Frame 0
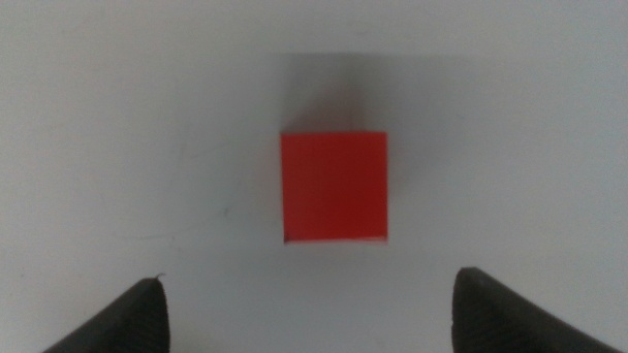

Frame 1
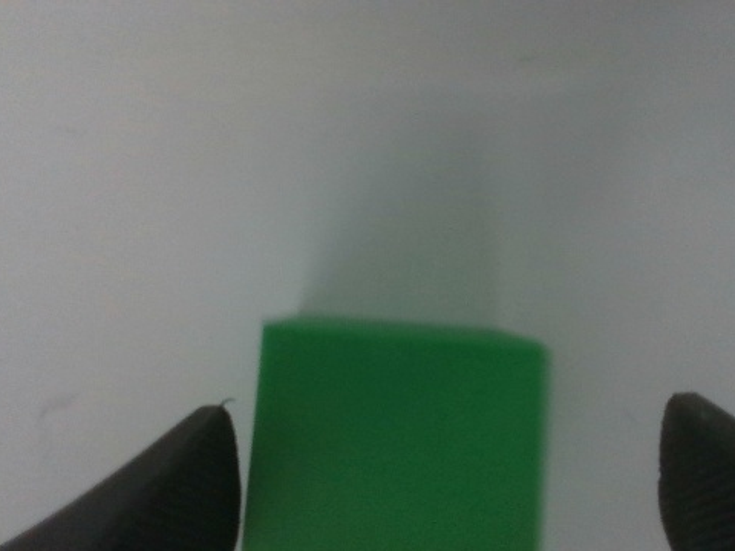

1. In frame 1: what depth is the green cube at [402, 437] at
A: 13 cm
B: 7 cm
A
